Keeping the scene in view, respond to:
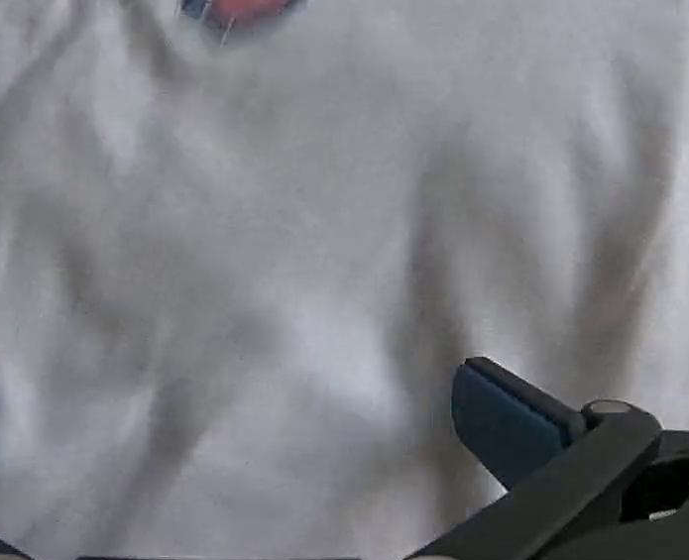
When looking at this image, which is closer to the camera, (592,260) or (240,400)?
(240,400)

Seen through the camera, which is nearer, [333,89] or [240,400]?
[240,400]

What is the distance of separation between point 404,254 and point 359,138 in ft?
0.104

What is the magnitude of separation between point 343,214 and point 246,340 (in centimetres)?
3.8

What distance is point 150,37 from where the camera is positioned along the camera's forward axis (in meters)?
0.180

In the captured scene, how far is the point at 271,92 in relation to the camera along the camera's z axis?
18.0 cm

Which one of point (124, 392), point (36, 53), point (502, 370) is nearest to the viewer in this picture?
point (502, 370)

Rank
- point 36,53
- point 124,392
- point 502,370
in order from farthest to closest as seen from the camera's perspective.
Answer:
point 36,53 → point 124,392 → point 502,370

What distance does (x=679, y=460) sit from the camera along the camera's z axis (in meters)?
0.085

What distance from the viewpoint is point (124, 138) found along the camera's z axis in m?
0.169

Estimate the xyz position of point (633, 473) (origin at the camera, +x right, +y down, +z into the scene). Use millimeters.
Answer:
(35, 23, 81)

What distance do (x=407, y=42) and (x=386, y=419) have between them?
0.330 ft

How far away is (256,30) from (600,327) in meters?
0.117

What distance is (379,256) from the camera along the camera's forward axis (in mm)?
171

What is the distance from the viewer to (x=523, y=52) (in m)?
0.199

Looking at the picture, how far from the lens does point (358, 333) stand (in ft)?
0.537

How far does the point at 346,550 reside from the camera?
0.481 ft

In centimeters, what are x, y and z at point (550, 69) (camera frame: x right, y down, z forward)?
(6.0, -5.8, 19.9)

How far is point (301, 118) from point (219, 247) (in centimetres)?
4.0

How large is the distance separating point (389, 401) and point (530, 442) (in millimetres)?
55

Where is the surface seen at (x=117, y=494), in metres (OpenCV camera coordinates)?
(-0.045, 0.045, 0.142)

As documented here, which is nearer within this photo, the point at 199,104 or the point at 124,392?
the point at 124,392

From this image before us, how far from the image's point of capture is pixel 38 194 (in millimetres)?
160
